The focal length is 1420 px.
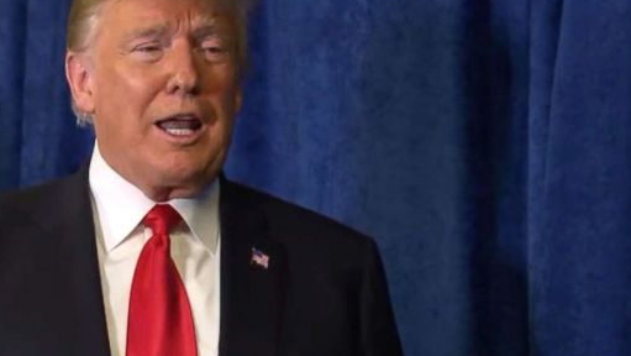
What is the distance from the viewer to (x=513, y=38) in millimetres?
2365

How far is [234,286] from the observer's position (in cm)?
197

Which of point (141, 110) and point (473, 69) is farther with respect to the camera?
point (473, 69)

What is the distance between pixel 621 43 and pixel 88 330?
93 cm

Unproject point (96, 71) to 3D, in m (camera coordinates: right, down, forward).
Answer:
(-0.32, -0.16, 2.09)

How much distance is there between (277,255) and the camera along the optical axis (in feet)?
6.66

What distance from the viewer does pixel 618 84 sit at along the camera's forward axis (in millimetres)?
2199

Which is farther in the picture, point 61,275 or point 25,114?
point 25,114

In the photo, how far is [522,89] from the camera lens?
236 cm

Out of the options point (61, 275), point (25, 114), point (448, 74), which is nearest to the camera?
point (61, 275)

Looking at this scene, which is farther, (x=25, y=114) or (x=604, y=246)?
(x=25, y=114)

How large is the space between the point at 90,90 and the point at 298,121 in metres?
0.53

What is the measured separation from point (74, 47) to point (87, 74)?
53 mm

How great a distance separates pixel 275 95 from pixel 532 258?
59 cm

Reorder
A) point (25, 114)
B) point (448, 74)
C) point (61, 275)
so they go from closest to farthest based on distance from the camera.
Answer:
point (61, 275)
point (448, 74)
point (25, 114)

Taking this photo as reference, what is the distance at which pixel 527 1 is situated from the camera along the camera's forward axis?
2.36 metres

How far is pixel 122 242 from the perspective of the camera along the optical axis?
6.59ft

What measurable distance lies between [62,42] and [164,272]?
0.99 metres

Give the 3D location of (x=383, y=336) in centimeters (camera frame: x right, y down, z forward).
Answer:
(10, 23, 204)

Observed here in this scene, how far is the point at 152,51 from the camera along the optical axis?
2051mm

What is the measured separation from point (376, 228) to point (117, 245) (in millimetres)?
580

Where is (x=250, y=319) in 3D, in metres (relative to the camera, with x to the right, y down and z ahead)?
(-0.09, 0.19, 1.95)

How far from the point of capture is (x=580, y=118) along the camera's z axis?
221 centimetres
